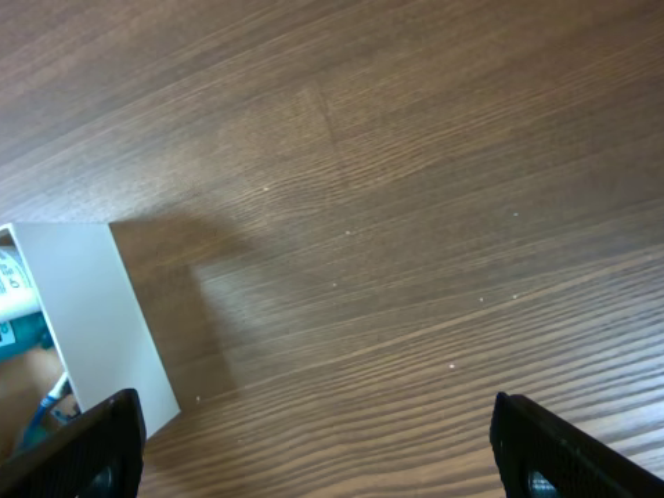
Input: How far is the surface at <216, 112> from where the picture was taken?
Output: 15.1 inches.
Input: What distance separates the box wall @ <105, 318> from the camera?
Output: 14.0 inches.
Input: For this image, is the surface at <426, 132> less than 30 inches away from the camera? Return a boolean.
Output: True
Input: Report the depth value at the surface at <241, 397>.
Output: 15.4 inches.
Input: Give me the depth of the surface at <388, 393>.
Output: 14.5 inches.
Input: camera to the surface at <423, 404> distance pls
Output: 14.4 inches.
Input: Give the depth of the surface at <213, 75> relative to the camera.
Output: 15.0 inches.
